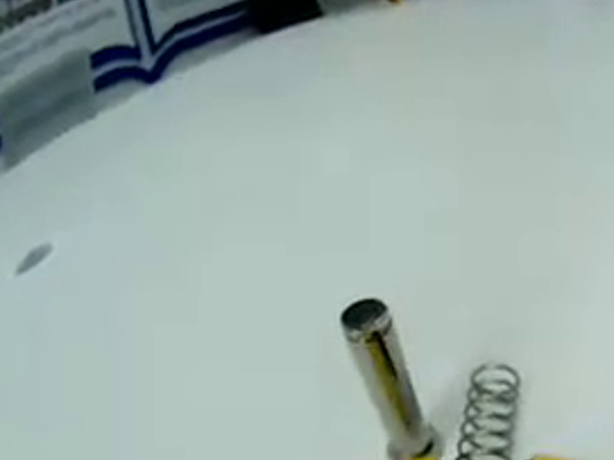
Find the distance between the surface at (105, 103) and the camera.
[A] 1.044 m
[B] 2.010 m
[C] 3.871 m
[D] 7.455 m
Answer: [B]
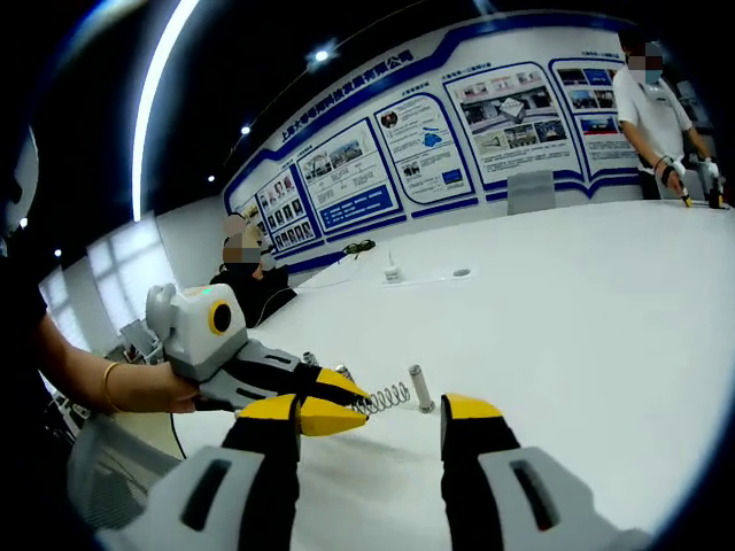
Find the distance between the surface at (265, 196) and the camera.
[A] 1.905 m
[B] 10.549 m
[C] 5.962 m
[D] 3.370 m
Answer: [D]
